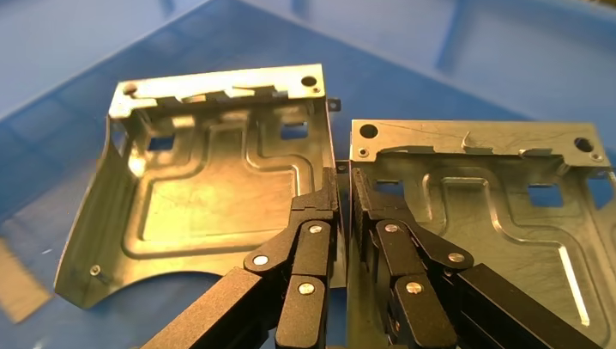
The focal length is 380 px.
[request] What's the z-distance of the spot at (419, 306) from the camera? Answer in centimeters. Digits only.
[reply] 8.0
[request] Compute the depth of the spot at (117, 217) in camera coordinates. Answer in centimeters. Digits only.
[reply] 18.9
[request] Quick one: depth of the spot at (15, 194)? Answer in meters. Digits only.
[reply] 0.224
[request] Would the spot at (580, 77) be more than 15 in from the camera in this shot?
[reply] No.
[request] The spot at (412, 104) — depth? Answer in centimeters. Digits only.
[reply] 25.9
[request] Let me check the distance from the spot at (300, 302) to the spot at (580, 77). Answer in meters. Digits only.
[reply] 0.233
